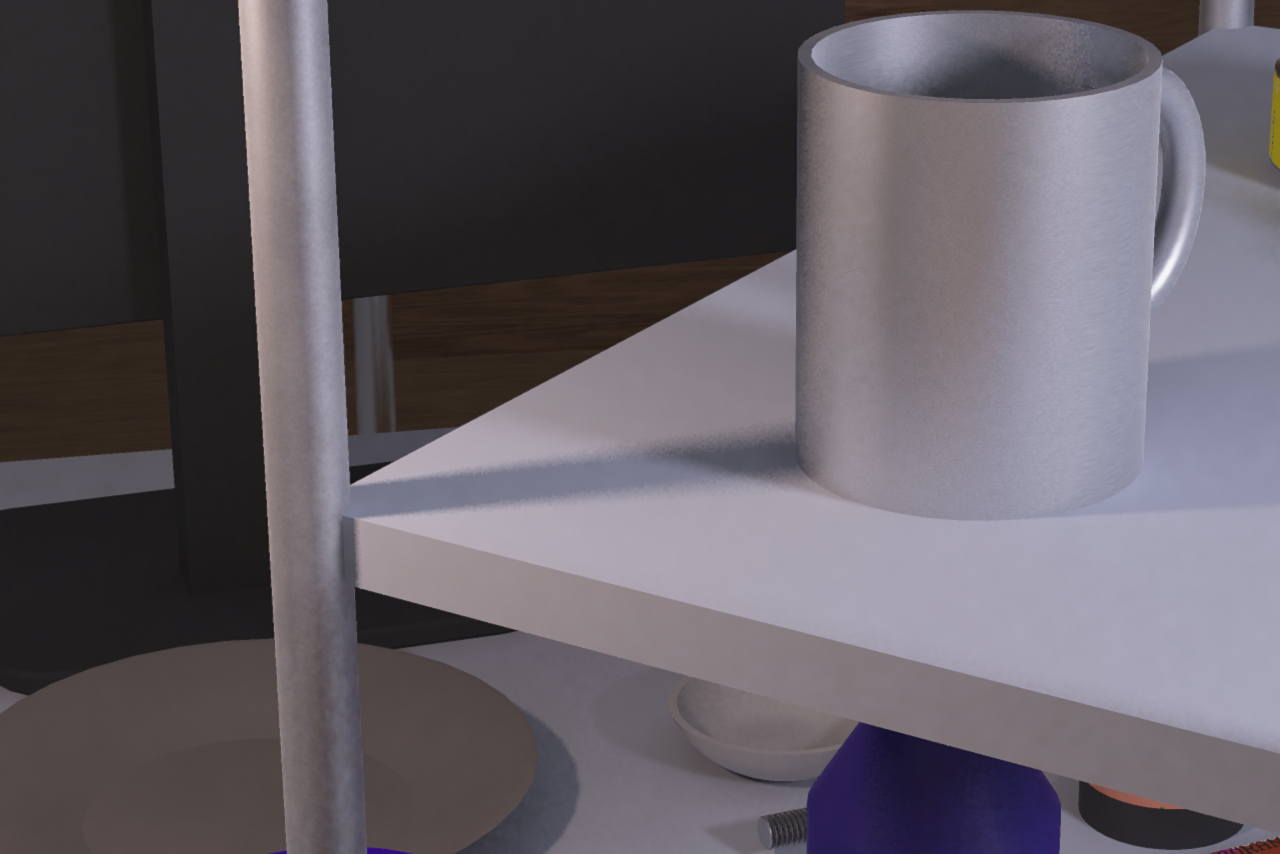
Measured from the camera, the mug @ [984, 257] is six hundred eighty-three millimetres away.
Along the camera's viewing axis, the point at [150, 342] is three thousand two hundred ninety-five millimetres out.
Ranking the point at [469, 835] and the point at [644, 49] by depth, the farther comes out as the point at [644, 49].
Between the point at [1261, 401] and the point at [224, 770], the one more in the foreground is the point at [1261, 401].
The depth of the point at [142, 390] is three thousand three hundred twelve millimetres.
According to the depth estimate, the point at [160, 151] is one thousand two hundred eleven millimetres from the camera.
